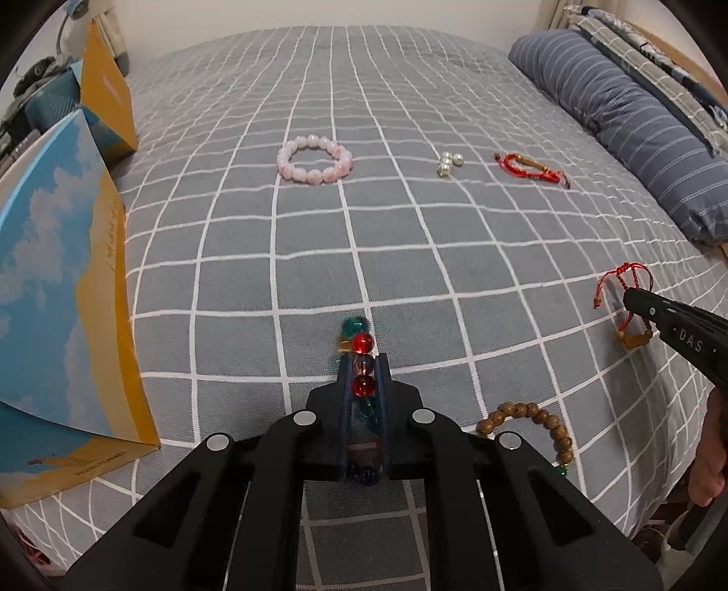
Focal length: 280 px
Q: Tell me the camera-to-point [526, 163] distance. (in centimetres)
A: 25.3 centimeters
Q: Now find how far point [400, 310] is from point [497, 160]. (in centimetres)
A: 22.3 centimeters
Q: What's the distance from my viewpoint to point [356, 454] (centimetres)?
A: 11.4 centimeters
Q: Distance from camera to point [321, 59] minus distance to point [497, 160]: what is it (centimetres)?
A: 22.9 centimeters
